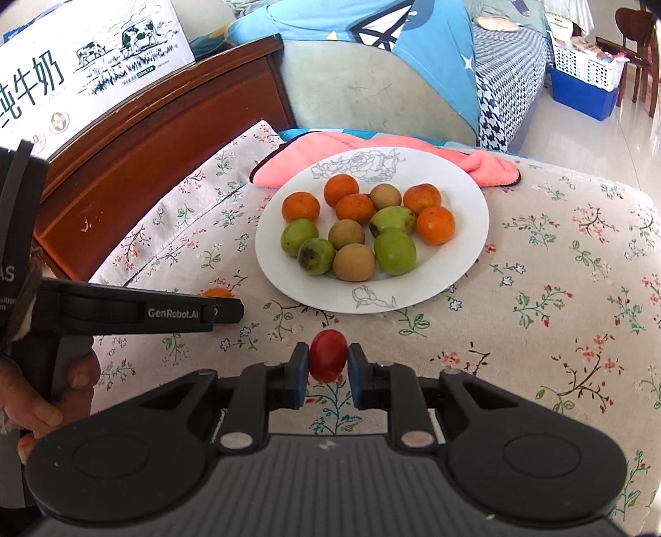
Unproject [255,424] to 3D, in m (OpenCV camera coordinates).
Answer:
(-0.016, 0.033, 0.062)

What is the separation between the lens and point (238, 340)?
0.739 ft

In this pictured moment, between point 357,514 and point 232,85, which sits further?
point 232,85

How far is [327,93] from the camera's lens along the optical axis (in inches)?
17.01

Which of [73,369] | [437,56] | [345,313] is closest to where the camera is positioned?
[73,369]

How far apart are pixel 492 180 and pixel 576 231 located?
100 millimetres

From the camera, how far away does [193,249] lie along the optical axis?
0.321 meters

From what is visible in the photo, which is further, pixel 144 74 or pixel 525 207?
pixel 144 74

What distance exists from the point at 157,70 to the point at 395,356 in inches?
18.55

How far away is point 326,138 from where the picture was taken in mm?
353

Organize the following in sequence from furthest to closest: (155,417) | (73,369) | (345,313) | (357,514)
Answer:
(345,313) > (73,369) > (155,417) > (357,514)

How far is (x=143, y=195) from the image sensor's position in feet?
1.127

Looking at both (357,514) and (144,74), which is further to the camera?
(144,74)

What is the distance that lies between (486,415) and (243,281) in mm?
235

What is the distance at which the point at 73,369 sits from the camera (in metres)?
0.119

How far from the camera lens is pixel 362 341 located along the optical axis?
0.648 ft

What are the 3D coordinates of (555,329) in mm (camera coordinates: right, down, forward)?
(156, 35, 165)

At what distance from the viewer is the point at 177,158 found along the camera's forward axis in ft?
1.192

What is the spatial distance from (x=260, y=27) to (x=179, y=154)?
0.276 m

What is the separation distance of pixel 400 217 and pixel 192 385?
191mm

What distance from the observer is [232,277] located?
10.73 inches

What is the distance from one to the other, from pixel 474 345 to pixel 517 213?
0.485 feet

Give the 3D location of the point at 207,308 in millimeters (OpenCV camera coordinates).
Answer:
(-59, 15, 143)
